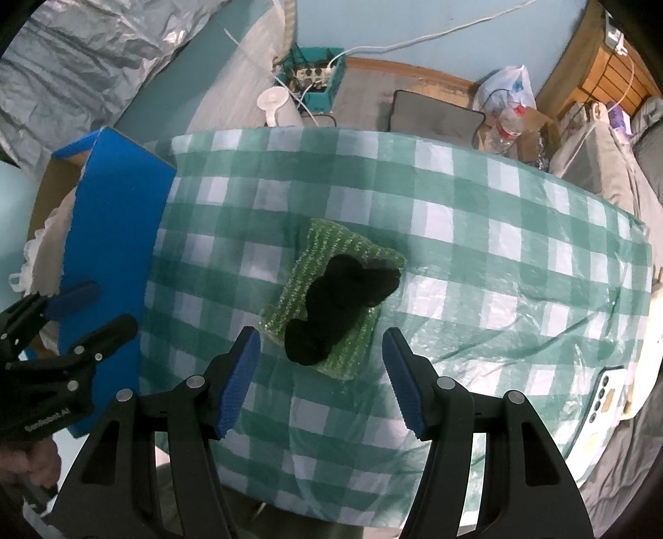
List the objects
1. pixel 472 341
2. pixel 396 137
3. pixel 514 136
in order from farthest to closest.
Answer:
pixel 514 136 → pixel 396 137 → pixel 472 341

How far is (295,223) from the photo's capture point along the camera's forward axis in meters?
0.208

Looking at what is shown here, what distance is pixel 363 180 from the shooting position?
0.200 metres

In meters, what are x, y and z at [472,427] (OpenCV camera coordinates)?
(0.042, 0.045, 0.052)

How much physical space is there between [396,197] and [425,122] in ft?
2.105

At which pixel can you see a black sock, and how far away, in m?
(340, 307), 0.148 m

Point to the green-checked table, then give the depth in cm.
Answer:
(477,216), 17.9 cm

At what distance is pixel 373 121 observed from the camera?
943mm

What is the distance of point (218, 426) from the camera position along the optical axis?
0.199ft

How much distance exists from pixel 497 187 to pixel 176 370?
0.353 m

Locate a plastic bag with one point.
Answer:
(508, 89)

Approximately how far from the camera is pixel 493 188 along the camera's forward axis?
0.177 meters

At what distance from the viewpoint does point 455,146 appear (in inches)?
7.31

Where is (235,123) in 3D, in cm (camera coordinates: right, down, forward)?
(-31.6, -53.3, 79.8)

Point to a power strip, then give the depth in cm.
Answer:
[314, 79], 91.1 cm

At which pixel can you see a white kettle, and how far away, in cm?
(275, 106), 75.2 cm

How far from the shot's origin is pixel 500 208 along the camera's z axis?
0.174 metres

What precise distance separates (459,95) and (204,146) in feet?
4.028

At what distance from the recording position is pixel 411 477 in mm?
164

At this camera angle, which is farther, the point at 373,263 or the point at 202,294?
the point at 202,294

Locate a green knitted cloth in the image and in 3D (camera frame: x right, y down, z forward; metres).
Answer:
(314, 253), at (-0.005, -0.011, 0.191)

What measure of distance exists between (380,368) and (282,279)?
4.14 inches

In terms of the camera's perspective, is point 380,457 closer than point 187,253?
Yes
